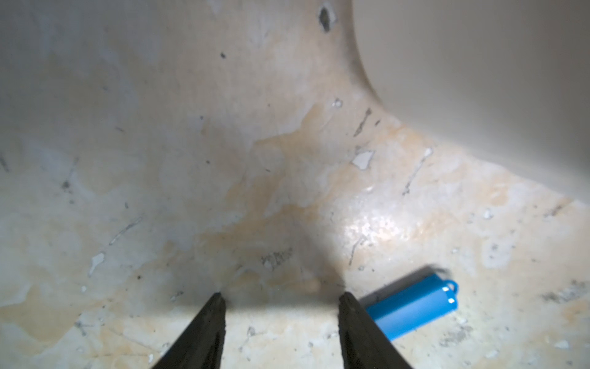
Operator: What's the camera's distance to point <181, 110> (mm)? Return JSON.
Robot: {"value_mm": 76}
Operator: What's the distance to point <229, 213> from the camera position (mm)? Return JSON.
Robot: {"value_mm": 86}
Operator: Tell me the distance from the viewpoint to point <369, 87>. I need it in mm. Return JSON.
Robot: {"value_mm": 72}
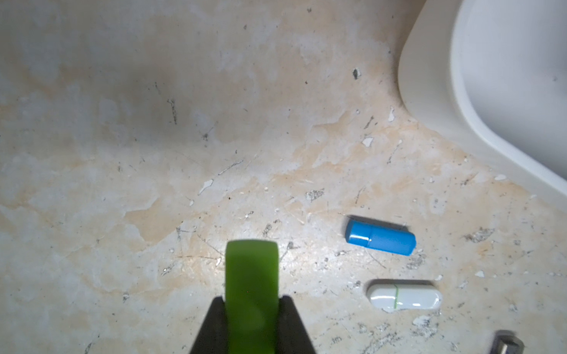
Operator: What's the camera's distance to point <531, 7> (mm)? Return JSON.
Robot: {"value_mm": 187}
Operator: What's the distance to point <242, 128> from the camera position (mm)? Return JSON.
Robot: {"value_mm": 180}
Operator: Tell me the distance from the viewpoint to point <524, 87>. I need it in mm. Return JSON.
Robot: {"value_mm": 198}
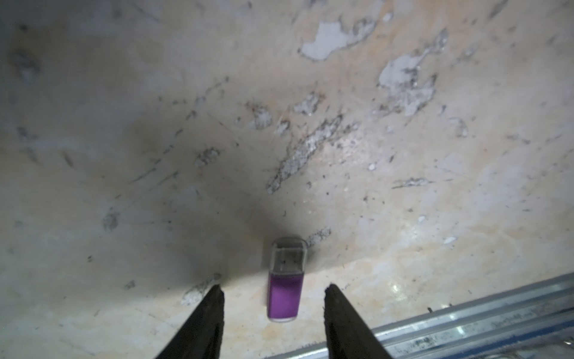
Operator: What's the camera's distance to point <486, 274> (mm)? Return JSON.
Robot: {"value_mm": 131}
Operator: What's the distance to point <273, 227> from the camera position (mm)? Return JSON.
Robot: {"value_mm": 91}
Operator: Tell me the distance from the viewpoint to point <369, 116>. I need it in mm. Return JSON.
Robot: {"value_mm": 76}
